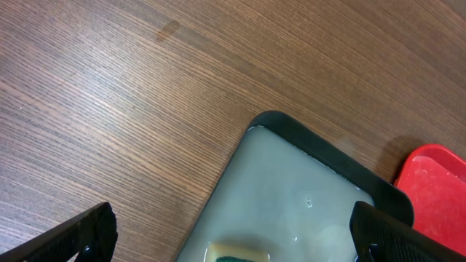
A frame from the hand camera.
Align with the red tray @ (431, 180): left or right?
Looks like right.
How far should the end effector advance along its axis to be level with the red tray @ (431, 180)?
Around 15.8 cm to go.
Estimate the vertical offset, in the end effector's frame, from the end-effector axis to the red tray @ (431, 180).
It's 10.6 cm down.
